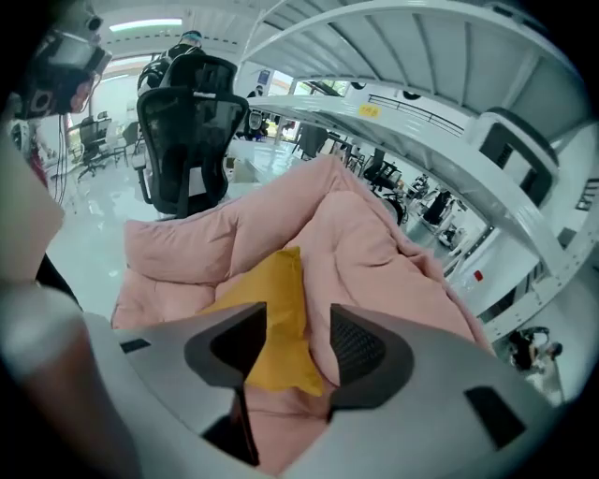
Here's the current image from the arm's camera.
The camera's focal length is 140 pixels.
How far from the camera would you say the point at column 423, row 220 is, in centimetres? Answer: Roughly 289.5 cm from the viewpoint.
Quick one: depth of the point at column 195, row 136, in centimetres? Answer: Roughly 49.3 cm.
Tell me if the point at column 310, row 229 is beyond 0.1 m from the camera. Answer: yes
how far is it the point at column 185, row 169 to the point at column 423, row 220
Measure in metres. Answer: Approximately 4.409 m.
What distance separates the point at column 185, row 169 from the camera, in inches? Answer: Depth: 22.2 in.
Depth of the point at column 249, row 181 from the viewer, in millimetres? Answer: 1610 mm or so.
